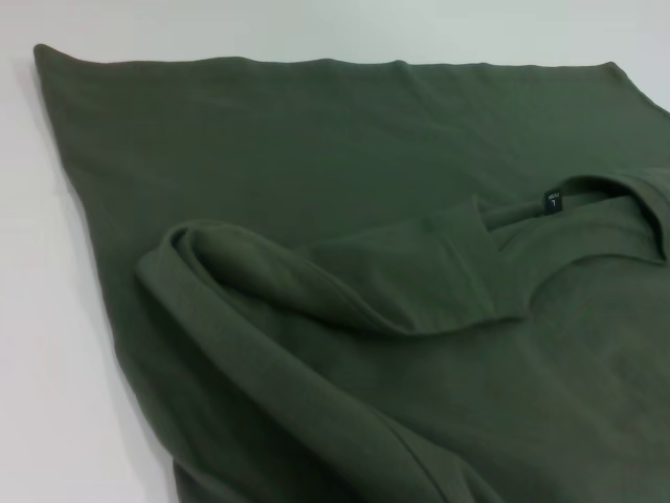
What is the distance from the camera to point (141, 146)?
0.368 m

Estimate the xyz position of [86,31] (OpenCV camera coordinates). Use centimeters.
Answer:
(-16.5, -15.2, 44.0)

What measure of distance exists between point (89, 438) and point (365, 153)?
0.252 meters

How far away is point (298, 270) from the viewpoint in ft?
0.990

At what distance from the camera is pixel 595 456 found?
279 millimetres

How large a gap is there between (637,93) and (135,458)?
1.809ft

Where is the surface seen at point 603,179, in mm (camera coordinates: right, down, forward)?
(187, -51, 438)

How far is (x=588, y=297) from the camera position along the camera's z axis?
35.8 centimetres

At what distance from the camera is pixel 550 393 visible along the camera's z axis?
0.297 m

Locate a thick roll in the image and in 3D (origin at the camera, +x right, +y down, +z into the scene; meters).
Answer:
[284,283], at (-0.020, 0.013, 0.297)

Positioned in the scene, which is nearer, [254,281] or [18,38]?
[254,281]

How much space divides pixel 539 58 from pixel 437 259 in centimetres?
34.1

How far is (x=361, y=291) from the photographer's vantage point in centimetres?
31.2

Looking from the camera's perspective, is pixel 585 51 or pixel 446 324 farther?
pixel 585 51

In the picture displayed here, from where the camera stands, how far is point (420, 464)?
247mm

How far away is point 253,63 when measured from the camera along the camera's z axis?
1.521 feet

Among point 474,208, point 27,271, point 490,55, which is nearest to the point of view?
point 27,271

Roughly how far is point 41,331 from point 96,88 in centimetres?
18.8
